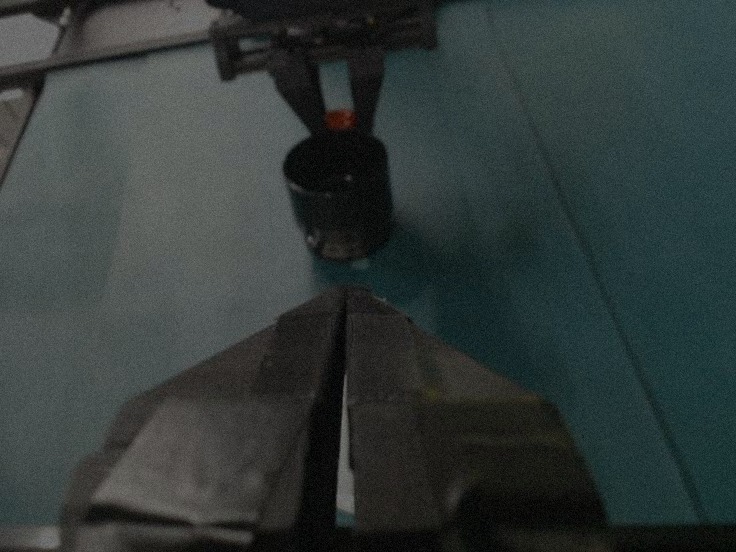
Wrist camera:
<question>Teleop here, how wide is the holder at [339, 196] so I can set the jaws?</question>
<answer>2.6 inches</answer>
